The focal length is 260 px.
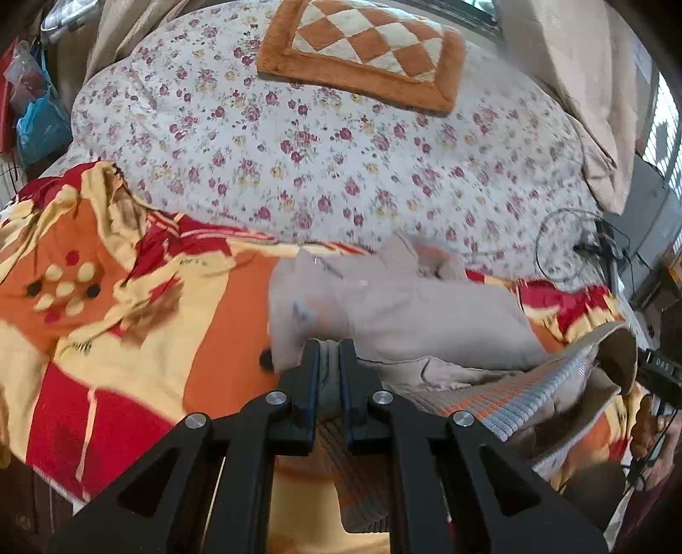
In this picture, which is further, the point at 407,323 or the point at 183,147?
the point at 183,147

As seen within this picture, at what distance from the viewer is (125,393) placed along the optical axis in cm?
19.5

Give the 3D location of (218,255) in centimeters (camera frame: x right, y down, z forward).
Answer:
(-18.1, -3.7, 40.4)

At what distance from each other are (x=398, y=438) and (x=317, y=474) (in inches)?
7.69

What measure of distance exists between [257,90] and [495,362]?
0.608m

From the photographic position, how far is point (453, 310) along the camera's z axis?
1.109 feet

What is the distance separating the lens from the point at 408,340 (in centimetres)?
28.9

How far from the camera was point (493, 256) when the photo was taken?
50.8 centimetres

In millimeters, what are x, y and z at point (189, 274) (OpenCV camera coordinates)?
(-206, -5, 348)

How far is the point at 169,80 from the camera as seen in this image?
361 millimetres

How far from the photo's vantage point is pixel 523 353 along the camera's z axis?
303 mm

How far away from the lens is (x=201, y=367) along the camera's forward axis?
25.3 centimetres

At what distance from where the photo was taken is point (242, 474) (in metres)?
0.050

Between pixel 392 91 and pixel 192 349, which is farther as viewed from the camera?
pixel 392 91

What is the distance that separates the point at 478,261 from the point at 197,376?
0.562m

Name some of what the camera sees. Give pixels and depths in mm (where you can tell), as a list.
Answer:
- floral quilt [341,162]: 449 mm
- beige jacket [401,311]: 316 mm
- striped knit hem [503,396]

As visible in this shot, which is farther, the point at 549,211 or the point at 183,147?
the point at 549,211

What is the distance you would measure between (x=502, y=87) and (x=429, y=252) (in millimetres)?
441
